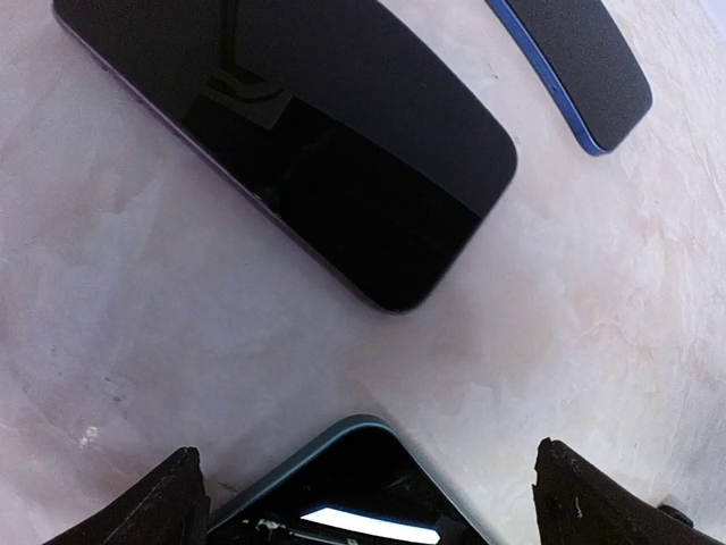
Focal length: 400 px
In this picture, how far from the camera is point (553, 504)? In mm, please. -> 81 millimeters
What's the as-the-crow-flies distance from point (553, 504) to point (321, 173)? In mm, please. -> 103 millimeters
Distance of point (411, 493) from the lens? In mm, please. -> 111 millimeters
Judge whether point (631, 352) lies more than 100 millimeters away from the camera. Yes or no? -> yes
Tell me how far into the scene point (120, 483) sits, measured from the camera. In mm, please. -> 89 millimeters
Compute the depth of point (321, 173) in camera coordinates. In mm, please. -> 99 millimeters
